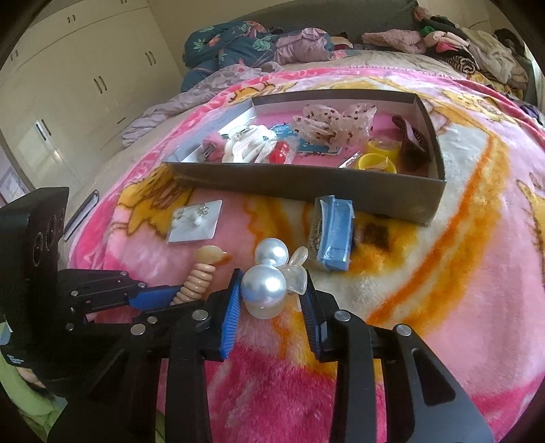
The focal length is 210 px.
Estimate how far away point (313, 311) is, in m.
0.082
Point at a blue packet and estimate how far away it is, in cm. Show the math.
Location: (336, 233)
Edge pixels: (310, 230), (352, 236)
Apparent size = √((352 − 310)² + (236 − 230)²) = 42 px
Real size ≈ 2.6 cm
Depth = focal length × real size ÷ apparent size = 210 × 2.6 ÷ 42 = 13.0 cm
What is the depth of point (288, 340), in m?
0.117
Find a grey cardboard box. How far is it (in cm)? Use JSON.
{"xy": [306, 186], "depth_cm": 15.8}
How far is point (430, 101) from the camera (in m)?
0.253
